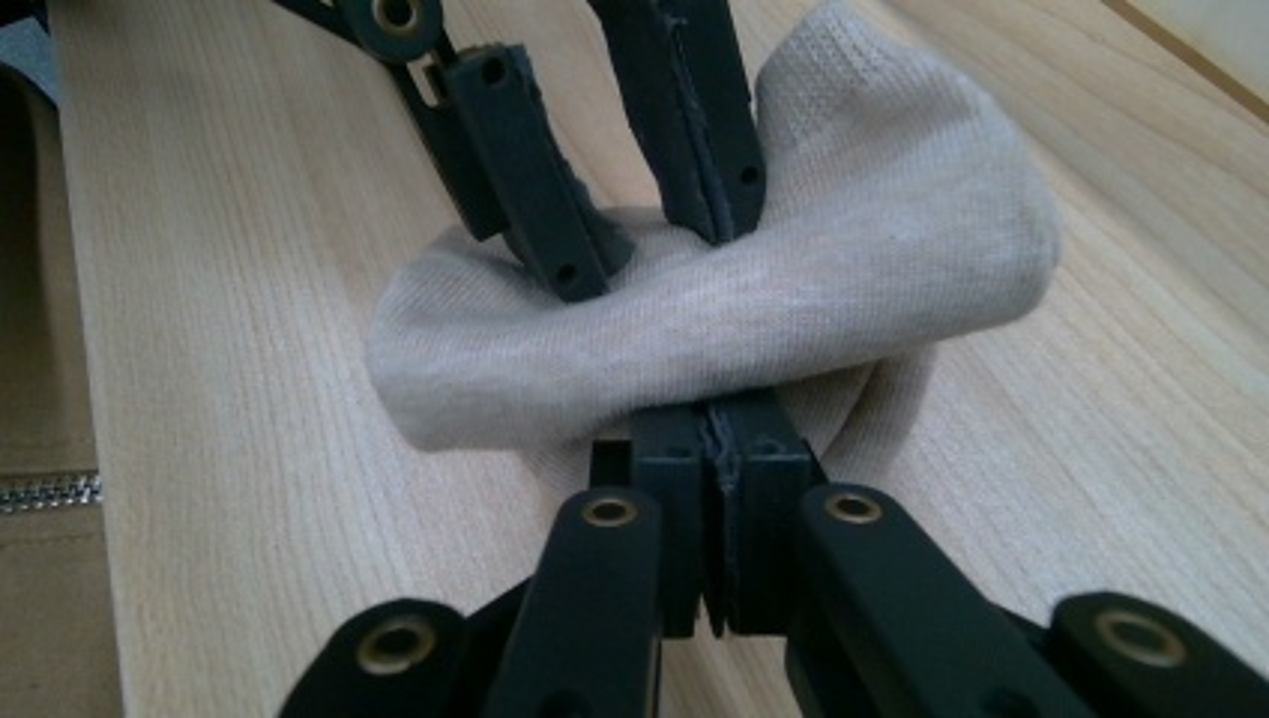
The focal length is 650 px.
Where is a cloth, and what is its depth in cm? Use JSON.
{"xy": [896, 258], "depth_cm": 7.2}
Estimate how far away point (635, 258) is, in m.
0.10
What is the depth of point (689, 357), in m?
0.07
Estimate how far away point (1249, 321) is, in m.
0.12
